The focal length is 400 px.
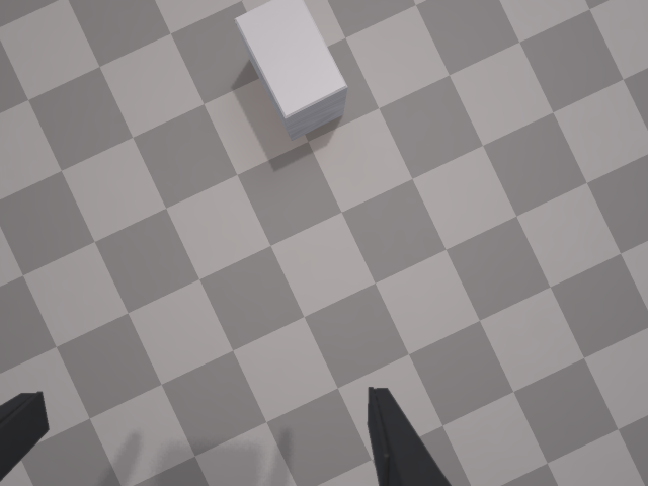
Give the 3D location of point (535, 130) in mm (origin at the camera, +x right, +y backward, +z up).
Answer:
(144, -272, 77)

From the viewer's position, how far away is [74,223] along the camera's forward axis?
0.270 m

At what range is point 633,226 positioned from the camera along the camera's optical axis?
0.271 meters

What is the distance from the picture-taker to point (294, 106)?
22.2 centimetres

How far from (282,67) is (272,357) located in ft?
0.597

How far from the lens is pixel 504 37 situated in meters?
0.272

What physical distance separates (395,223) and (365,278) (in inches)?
1.69

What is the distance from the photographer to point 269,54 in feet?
0.731

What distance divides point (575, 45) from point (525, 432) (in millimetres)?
266

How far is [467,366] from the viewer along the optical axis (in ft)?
0.885

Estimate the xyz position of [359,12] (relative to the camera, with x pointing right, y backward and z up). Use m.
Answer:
(0.024, -0.272, 0.157)

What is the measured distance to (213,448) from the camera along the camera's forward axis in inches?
10.57

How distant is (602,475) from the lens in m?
0.269

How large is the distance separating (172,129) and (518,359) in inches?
11.09
